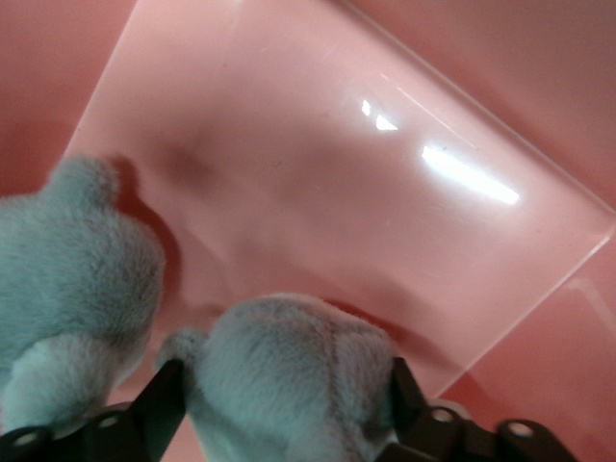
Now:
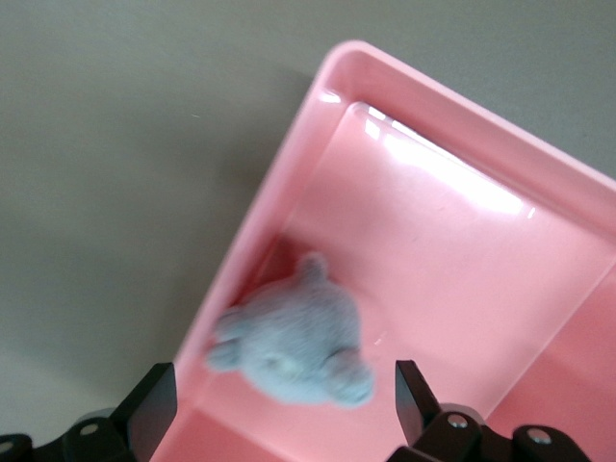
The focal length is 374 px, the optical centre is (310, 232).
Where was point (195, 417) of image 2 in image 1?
out of view
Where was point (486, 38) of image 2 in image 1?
out of view
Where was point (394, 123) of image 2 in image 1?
out of view
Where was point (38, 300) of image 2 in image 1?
out of view
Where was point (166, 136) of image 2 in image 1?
out of view
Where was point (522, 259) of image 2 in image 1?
[446, 216]
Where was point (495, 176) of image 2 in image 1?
[414, 60]
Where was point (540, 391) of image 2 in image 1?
hidden
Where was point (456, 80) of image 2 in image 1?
out of view
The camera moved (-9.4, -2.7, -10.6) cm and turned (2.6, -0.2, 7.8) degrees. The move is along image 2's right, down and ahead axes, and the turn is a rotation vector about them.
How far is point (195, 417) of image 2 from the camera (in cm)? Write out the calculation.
Same point in image 1: out of view, so can't triangulate
Depth ≈ 32.8 cm
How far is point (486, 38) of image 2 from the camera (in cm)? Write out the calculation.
Same point in image 1: out of view, so can't triangulate
Depth ≈ 23.6 cm
